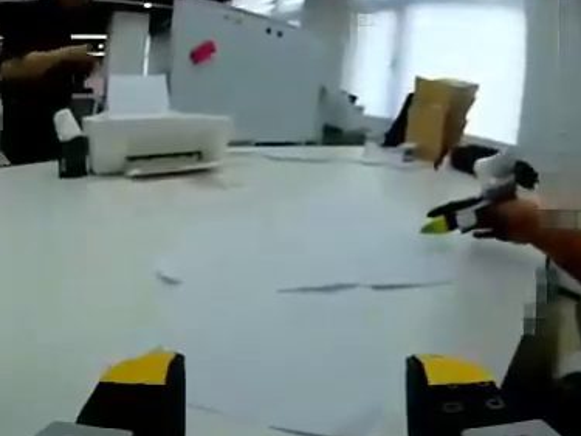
Prompt: Say how far the scattered papers at (292,298) is from point (126,96). I need it in inches.
Response: 37.4 inches

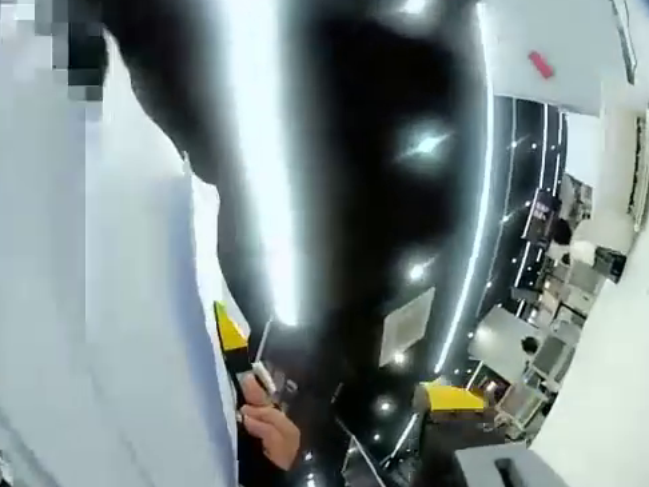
Prompt: Say how far point (267,111) is from point (367,224). I need it in inches.
Response: 67.0 inches

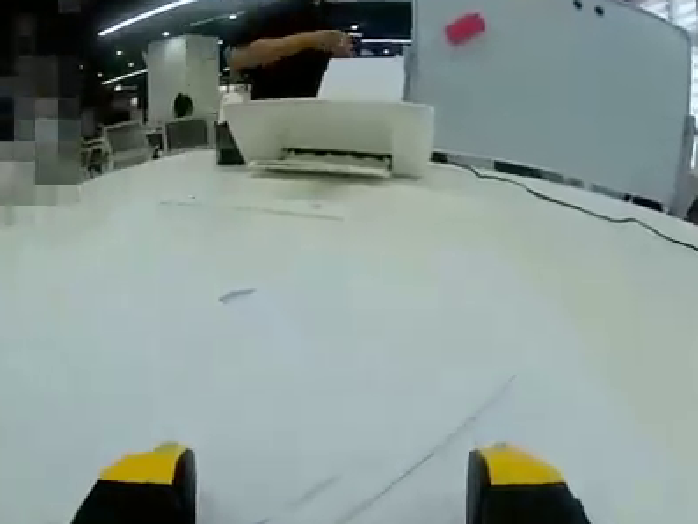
Prompt: Say how far point (125,141) is from the whiteboard at (559,64). I need it in inches.
Response: 143.8 inches

